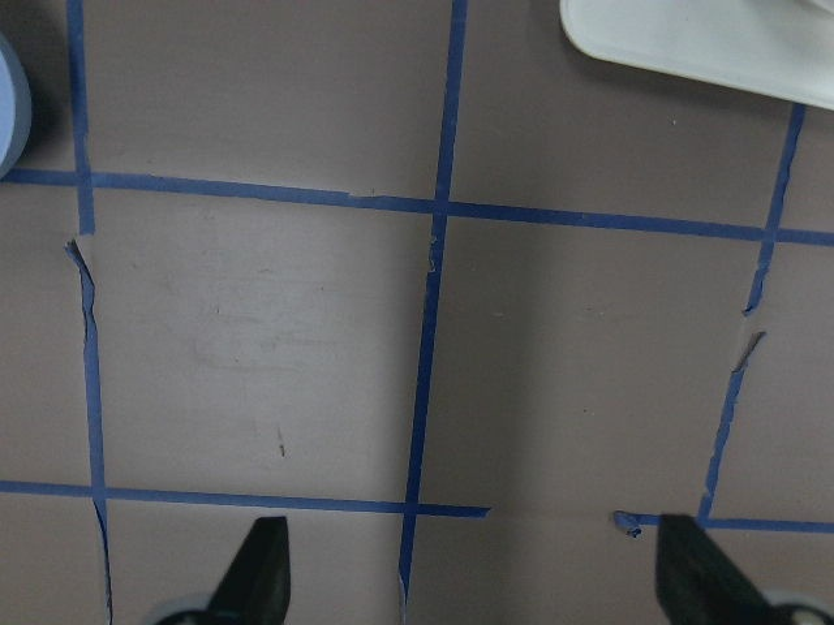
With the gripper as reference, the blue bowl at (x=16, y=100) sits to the left.
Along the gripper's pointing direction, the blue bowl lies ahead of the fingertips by 210 millimeters.
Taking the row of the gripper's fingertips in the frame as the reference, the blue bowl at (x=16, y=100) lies above it.
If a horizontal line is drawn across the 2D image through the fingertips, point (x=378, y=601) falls below it.
